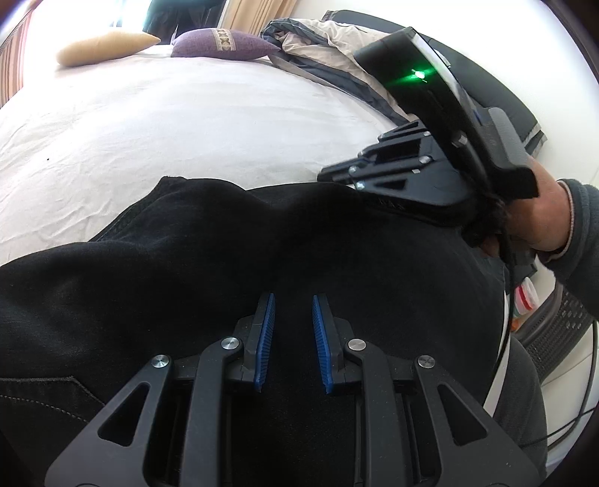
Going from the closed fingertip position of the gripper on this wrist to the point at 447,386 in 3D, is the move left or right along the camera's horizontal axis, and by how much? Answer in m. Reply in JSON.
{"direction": "right", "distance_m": 0.046}

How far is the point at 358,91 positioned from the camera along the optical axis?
0.737m

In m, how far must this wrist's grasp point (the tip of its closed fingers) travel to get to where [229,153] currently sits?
0.164

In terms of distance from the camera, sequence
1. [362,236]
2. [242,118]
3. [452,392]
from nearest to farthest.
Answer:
1. [452,392]
2. [362,236]
3. [242,118]

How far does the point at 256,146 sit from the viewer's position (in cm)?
24.1

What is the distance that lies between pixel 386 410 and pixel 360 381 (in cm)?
1.6

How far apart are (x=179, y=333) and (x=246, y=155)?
18.6cm

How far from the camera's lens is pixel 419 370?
0.059 m

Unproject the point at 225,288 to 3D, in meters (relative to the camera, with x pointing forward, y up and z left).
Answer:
(0.107, -0.022, 0.034)

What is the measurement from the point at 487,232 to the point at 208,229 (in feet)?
0.535

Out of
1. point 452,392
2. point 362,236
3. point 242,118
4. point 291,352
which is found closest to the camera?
point 452,392

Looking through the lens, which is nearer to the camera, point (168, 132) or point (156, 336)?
point (156, 336)

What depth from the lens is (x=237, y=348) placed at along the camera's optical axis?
0.070 meters

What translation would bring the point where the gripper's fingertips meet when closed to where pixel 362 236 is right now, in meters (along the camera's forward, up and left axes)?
(0.034, 0.039, -0.048)

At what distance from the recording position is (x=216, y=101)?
29.6cm

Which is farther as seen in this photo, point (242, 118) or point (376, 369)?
point (242, 118)

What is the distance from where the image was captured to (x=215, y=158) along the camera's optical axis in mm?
202

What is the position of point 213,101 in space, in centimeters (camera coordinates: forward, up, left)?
(29.3, 21.2, 12.6)

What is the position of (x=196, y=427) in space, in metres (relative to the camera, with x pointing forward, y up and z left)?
(0.037, -0.042, 0.023)

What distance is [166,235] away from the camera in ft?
0.337

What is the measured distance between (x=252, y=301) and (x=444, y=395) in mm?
95

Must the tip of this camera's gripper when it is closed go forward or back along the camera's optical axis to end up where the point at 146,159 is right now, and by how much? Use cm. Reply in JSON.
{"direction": "forward", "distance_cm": 3.7}

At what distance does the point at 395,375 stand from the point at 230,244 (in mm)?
97

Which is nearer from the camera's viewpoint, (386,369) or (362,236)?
(386,369)

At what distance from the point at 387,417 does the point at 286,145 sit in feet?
0.908

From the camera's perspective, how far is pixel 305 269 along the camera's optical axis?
0.449 feet

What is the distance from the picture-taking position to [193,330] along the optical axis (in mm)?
92
